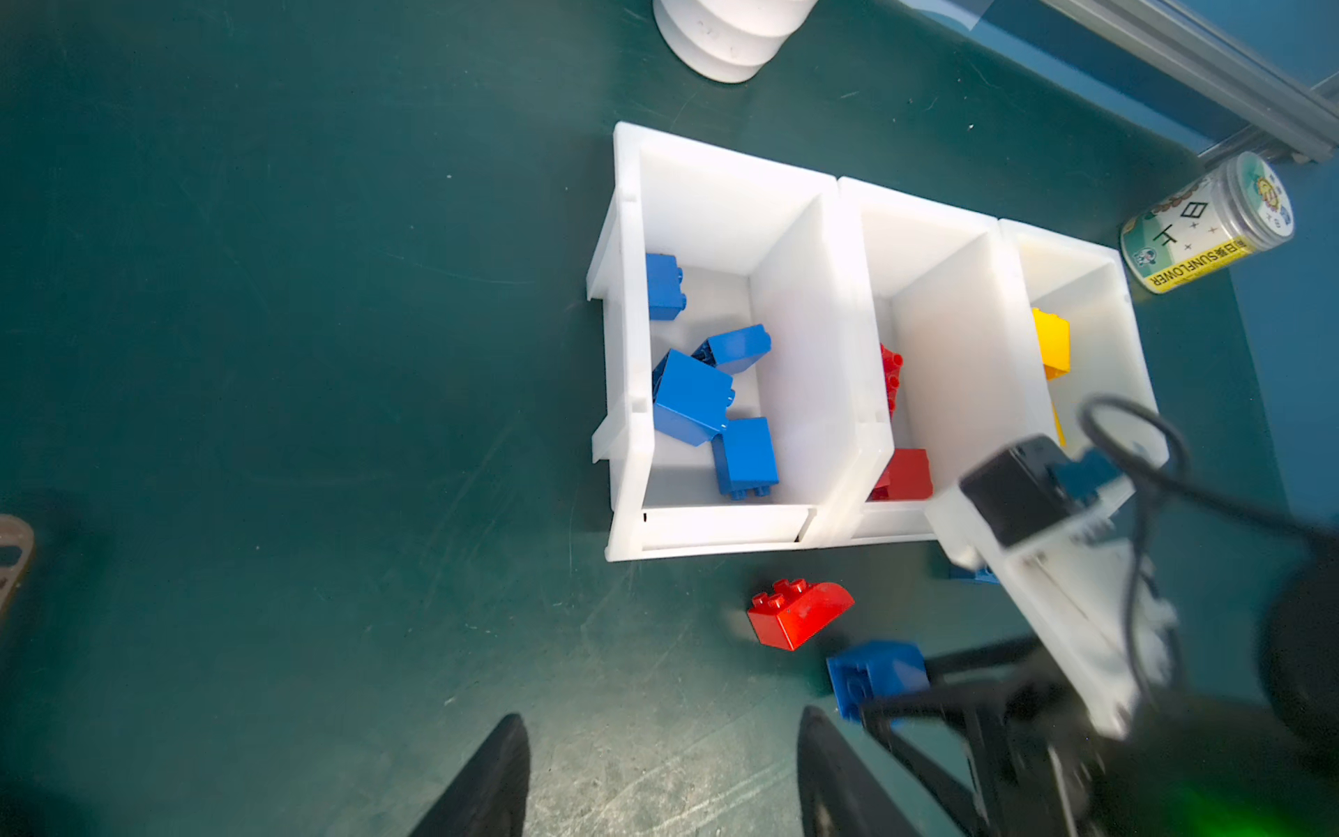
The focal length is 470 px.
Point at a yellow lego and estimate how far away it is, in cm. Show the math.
Position in the image: (1053, 326)
Endpoints: (1050, 314), (1062, 374)
Size in pixels = √((1062 - 1050)² + (374 - 314)²) = 61 px
Physical size ≈ 4.2 cm
Depth = focal length · physical size / size in pixels = 470 · 4.2 / 61 = 32.4 cm
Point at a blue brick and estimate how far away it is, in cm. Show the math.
Position in the image: (741, 448)
Endpoints: (715, 463), (774, 453)
Size in pixels = √((774 - 715)² + (463 - 453)²) = 60 px
Physical size ≈ 3.5 cm
Depth = focal length · physical size / size in pixels = 470 · 3.5 / 60 = 27.4 cm
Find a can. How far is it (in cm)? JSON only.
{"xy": [1164, 251], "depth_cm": 45.6}
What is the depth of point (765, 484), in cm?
26.9
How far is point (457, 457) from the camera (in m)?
0.232
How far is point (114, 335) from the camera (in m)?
0.197
